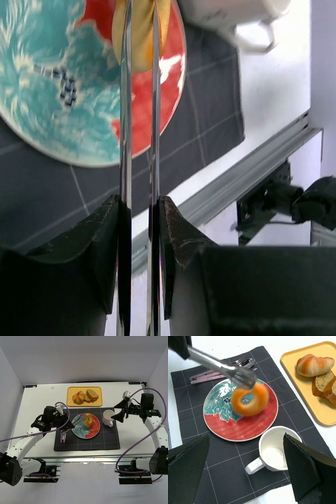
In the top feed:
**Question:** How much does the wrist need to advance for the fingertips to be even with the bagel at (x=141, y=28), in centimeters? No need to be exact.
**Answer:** 13 centimeters

